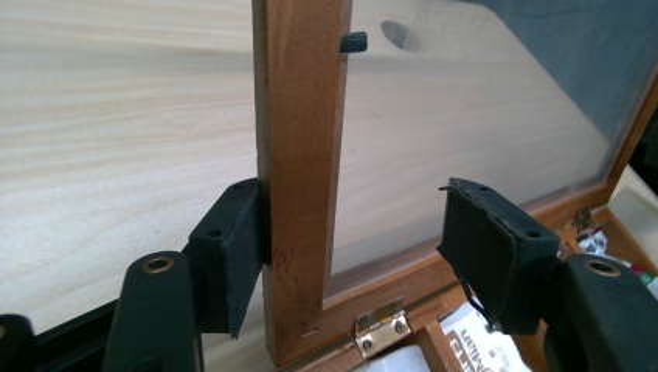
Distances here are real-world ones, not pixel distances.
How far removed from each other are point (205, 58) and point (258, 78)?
189 mm

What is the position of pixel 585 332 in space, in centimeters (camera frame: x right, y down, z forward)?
(4.1, 2.3, 5.3)

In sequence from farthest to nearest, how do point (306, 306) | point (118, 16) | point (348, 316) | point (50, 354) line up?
point (118, 16), point (348, 316), point (306, 306), point (50, 354)

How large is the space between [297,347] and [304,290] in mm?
18

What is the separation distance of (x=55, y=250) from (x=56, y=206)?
0.021 metres

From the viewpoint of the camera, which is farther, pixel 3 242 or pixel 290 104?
pixel 3 242

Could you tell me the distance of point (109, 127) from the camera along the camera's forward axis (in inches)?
7.10

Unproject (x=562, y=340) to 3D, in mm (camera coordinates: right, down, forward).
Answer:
(44, 29, 63)

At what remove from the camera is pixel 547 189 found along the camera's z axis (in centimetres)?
21.4

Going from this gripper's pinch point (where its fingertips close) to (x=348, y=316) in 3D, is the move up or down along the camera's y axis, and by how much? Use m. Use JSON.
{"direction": "down", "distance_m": 0.041}

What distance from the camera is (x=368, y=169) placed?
238 millimetres

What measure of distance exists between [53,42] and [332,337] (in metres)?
0.224

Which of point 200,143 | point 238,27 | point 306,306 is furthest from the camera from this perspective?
point 238,27

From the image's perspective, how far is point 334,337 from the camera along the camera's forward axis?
0.122m

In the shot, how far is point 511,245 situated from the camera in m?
0.071

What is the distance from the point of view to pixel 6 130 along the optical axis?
16.0cm

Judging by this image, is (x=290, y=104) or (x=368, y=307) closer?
(x=290, y=104)

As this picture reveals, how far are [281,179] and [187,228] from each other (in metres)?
0.111

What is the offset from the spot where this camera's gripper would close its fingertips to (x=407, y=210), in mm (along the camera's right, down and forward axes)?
(44, 9, 118)

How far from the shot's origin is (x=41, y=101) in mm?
174

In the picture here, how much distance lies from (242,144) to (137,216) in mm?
73

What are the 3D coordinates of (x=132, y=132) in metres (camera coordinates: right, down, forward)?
(-0.108, -0.030, 0.184)

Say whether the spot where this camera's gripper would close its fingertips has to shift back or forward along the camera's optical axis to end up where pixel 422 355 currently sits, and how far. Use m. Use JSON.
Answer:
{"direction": "forward", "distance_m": 0.023}

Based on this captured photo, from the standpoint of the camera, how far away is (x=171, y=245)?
0.163 m

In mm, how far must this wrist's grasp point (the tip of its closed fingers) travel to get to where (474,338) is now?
99

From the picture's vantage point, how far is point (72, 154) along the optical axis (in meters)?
0.166

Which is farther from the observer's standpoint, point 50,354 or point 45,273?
point 45,273
